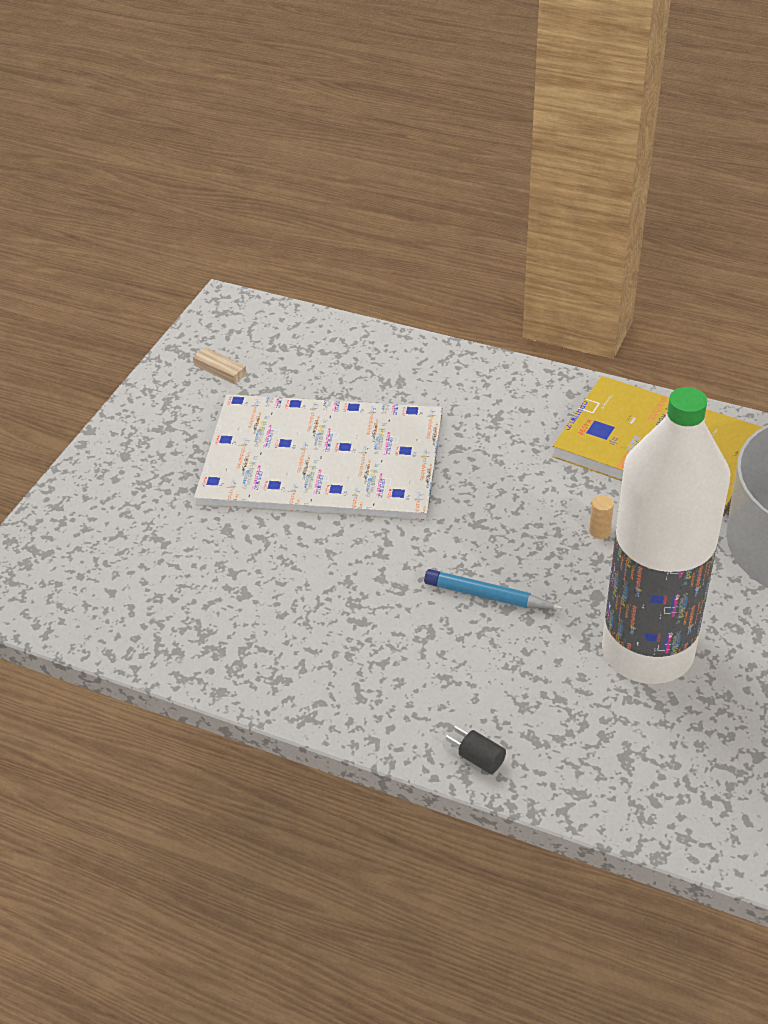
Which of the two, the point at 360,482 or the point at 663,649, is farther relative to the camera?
the point at 360,482

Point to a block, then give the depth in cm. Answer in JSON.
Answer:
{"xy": [219, 365], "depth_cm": 164.0}

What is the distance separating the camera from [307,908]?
84.32 inches

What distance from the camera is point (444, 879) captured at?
7.117 feet

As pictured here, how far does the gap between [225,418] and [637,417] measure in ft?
1.505

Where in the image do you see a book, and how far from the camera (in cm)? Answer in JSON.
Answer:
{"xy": [322, 457], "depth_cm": 152.5}

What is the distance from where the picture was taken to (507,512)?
4.834 ft

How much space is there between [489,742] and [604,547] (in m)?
0.288

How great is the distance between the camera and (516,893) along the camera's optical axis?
2.149 meters

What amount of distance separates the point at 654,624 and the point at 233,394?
0.606 meters

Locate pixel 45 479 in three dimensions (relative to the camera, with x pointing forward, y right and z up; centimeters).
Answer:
(153.1, -36.9, 3.5)

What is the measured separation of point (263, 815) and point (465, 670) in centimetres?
103.0

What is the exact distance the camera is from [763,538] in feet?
4.438

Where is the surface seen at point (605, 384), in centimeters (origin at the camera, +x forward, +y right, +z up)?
(158.9, 25.1, 14.4)

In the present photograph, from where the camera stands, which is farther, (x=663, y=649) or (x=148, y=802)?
(x=148, y=802)

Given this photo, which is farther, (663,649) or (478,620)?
(478,620)

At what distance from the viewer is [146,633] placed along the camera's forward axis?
4.500ft

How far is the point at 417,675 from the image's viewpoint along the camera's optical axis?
1325 mm

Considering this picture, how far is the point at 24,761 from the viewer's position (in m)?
2.349
